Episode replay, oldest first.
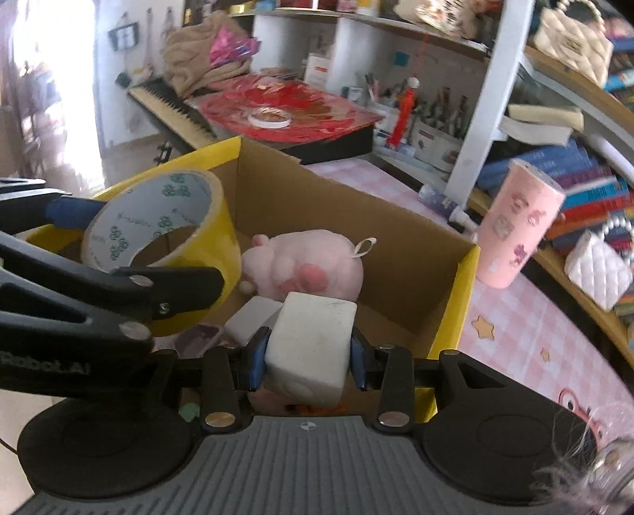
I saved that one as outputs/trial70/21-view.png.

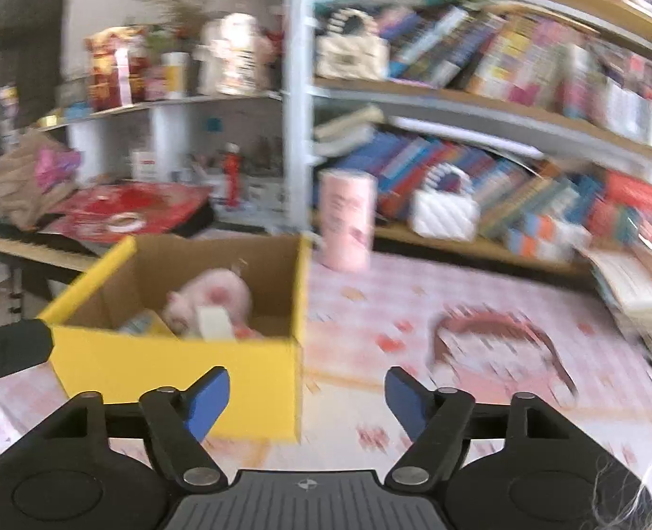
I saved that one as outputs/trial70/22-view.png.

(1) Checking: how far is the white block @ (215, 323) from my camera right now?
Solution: 32.9 centimeters
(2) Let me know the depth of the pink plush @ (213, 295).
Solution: 39.1 centimeters
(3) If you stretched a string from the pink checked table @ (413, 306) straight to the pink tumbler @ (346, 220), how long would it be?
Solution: 17.6 centimeters
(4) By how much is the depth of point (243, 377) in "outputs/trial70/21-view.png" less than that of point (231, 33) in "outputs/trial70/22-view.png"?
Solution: 47.7 centimeters
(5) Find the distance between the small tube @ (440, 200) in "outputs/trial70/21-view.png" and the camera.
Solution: 44.8 centimeters
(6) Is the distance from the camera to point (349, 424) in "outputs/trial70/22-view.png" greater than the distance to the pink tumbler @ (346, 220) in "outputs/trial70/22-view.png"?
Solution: No
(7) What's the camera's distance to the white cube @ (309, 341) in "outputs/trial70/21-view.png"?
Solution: 12.1 centimeters
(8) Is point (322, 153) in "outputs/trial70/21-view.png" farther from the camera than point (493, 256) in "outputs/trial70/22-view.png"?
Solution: No
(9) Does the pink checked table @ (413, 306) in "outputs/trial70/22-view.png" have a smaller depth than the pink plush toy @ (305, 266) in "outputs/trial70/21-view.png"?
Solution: No
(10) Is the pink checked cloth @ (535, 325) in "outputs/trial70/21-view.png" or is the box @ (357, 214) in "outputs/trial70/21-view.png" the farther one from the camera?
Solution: The pink checked cloth
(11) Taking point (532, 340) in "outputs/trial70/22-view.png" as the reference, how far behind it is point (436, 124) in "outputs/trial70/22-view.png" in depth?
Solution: 17.7 centimeters
